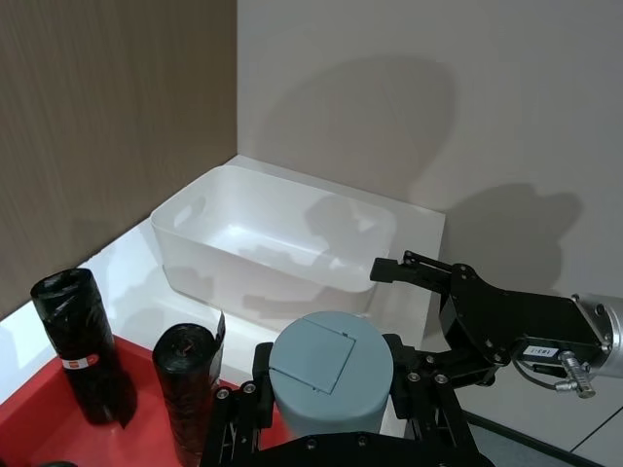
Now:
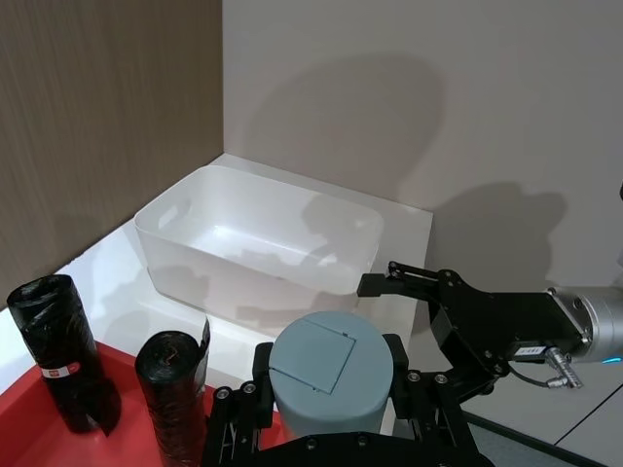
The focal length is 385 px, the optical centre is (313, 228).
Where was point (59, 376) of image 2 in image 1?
[79, 367]
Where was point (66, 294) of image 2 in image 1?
[86, 287]
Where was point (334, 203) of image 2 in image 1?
[346, 203]
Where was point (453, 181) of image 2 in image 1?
[466, 182]
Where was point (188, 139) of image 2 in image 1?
[202, 140]
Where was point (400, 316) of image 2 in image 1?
[413, 315]
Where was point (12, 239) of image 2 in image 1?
[33, 236]
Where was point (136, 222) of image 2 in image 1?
[153, 220]
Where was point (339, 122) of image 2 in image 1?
[351, 123]
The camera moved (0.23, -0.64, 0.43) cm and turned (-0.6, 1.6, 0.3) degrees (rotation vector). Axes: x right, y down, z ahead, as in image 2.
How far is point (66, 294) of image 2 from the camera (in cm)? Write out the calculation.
Same point in image 1: (86, 287)
Lens distortion: small
Without the rotation = (86, 287) rotated by (0.6, -1.6, -0.3) degrees = (72, 285)
Shift in y = 285 − 294 = -9 px, too small to triangulate
Depth by eye ≈ 31.5 cm
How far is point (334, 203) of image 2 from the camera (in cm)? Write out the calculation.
Same point in image 1: (346, 203)
Lens distortion: small
Without the rotation = (346, 203) rotated by (0.6, -1.6, -0.3) degrees = (335, 199)
Shift in y = 199 − 203 = -4 px, too small to triangulate
Depth by eye ≈ 57.7 cm
